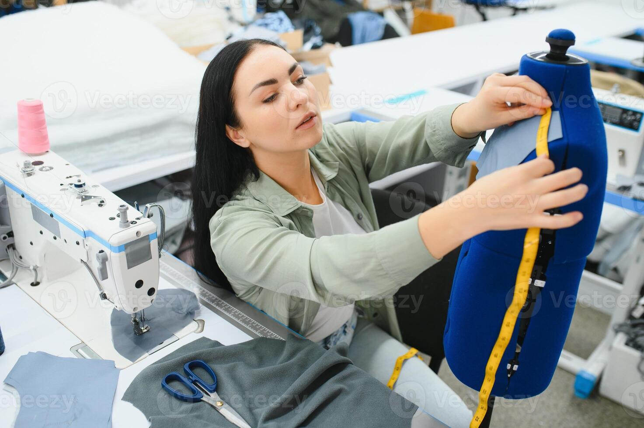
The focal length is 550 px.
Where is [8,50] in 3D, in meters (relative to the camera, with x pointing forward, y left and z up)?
(1.76, 0.99, 0.52)

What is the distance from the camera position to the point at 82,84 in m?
1.75

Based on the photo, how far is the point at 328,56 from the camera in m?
2.33

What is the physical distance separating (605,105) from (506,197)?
51.9 inches

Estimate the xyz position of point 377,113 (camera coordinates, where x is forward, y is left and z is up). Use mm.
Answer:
(2051, -207, 373)

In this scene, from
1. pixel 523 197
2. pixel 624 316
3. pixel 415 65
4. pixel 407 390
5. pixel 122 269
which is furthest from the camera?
pixel 415 65

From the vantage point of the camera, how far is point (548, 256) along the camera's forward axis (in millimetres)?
881

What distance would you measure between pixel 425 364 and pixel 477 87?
1582 mm

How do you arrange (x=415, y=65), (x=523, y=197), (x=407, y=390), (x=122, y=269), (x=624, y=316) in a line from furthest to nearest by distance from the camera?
(x=415, y=65) > (x=624, y=316) > (x=407, y=390) > (x=122, y=269) > (x=523, y=197)

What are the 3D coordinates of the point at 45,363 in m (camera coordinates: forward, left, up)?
(1.03, 0.51, -0.28)

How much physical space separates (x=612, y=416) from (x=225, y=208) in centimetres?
170

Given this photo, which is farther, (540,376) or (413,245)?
(540,376)

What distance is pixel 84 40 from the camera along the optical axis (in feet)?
6.23

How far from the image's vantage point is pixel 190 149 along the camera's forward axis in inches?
74.0

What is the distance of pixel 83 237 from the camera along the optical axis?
3.39ft

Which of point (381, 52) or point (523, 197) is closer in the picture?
point (523, 197)

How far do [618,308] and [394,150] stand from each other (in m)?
1.33

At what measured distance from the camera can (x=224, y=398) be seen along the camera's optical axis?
95 cm

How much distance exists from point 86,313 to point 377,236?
694 mm

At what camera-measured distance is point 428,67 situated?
8.48 ft

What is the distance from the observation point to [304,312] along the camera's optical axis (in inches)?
47.5

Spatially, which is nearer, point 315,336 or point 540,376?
point 540,376

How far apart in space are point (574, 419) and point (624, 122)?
106 cm
